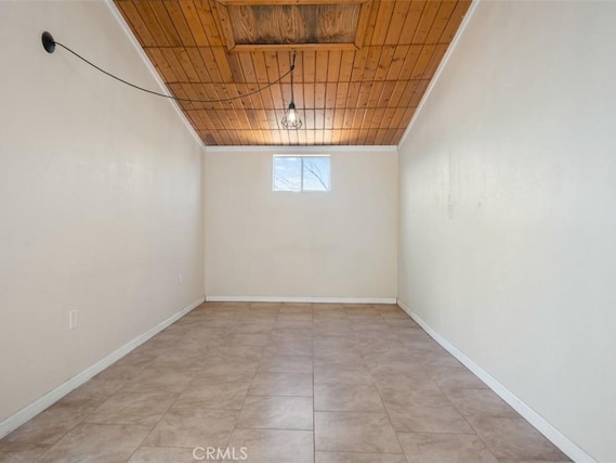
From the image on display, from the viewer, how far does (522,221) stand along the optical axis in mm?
2115

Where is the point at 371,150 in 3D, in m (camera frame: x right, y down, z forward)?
(1.00, -1.27, 5.43)

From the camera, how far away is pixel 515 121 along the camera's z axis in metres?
2.20

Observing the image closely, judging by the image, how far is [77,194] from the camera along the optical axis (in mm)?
2364

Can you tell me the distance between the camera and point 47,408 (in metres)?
2.05

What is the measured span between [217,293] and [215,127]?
8.33 feet

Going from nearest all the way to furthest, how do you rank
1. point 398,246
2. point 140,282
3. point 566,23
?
point 566,23 < point 140,282 < point 398,246

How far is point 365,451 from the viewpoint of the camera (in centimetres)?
172

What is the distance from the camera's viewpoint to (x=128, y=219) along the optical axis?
3.07m

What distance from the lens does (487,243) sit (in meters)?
2.55

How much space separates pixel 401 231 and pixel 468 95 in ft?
8.30

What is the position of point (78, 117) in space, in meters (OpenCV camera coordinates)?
(-1.62, -0.80, 2.37)

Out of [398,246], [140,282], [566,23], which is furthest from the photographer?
[398,246]

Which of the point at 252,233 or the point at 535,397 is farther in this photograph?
the point at 252,233

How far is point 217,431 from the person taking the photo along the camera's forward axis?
1.87 metres

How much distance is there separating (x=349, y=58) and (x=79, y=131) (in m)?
2.48

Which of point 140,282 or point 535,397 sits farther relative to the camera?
point 140,282

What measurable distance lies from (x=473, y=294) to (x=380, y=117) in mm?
2686

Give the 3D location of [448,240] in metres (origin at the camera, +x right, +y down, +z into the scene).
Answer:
(1.33, 0.08, 3.30)

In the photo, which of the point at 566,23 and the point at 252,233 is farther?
the point at 252,233

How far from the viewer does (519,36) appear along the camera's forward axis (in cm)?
217

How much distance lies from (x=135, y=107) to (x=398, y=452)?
341cm

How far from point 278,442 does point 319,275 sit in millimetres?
3731
